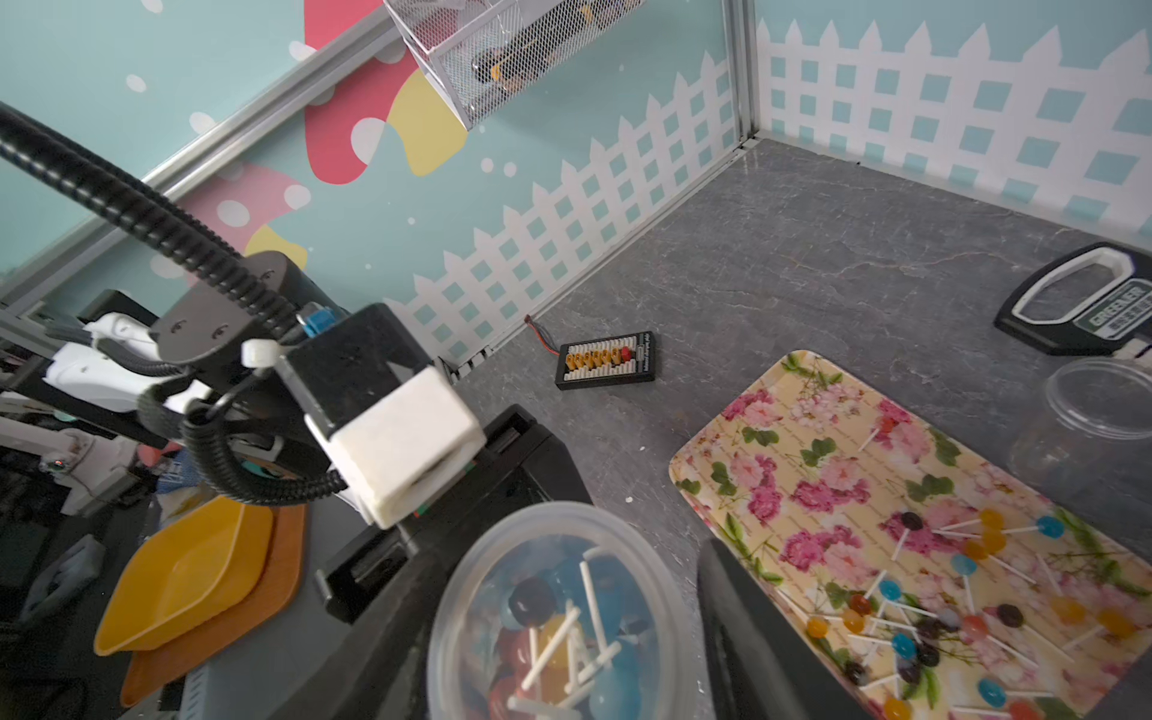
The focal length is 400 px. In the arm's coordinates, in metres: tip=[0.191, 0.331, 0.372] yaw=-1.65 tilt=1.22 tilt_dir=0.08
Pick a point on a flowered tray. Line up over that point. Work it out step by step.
Flowered tray: at (801, 476)
Going straight down, the gripper lands at: (569, 578)
Gap right in the image ≈ 0.107 m
Gap up in the image ≈ 0.156 m
Image right, in the arm's axes = (cos(yaw), sin(yaw)) = (cos(-1.65), sin(-1.65)) = (-0.079, -0.997)
Image up, in the arm's axes = (-sin(yaw), cos(yaw)) = (0.997, -0.079)
Move = gap right · image right + gap up · image up = 0.107 · (-0.079, -0.997) + 0.156 · (0.997, -0.079) = (0.147, -0.119) m
Goal = tip + move = (0.191, 0.331) + (0.147, -0.119) = (0.338, 0.212) m
Distance to move = √(0.147² + (-0.119)²) = 0.189 m
Lined up before the move (within 0.02 m)? 0.189 ≥ 0.02, so no
